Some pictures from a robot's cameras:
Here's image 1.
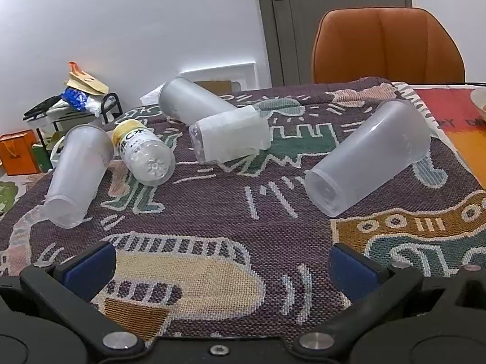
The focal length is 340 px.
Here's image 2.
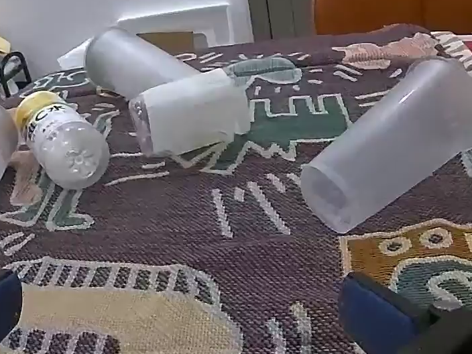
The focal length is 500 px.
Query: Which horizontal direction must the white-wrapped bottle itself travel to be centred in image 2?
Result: right
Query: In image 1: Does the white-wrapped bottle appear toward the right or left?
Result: left
